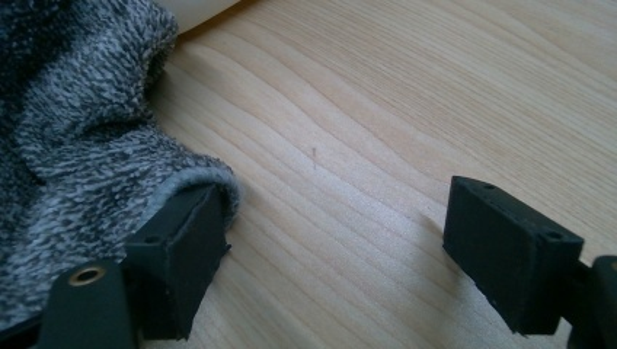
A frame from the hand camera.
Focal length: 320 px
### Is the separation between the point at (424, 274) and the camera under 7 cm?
nope

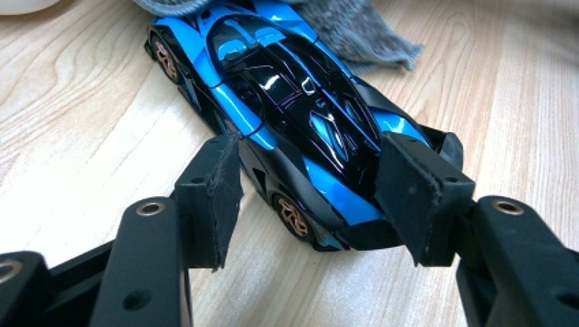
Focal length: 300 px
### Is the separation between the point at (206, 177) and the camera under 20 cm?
yep

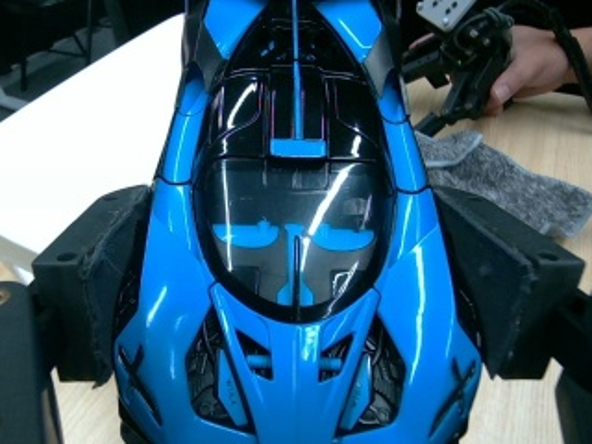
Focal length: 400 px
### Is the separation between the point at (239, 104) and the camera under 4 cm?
nope

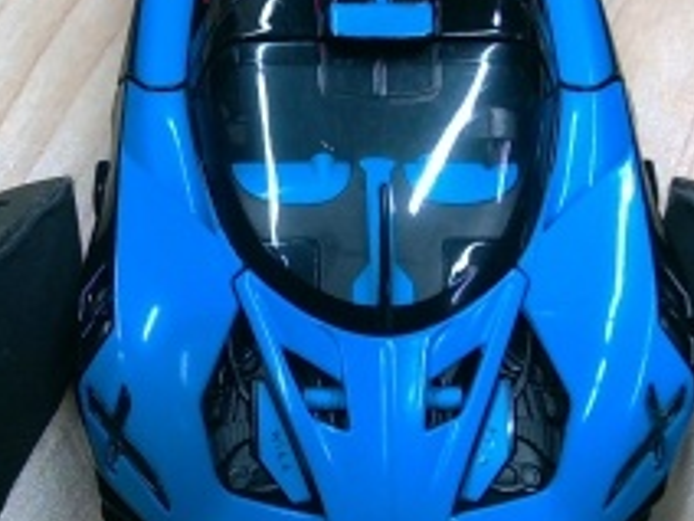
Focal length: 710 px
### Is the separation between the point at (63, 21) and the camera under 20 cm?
yep

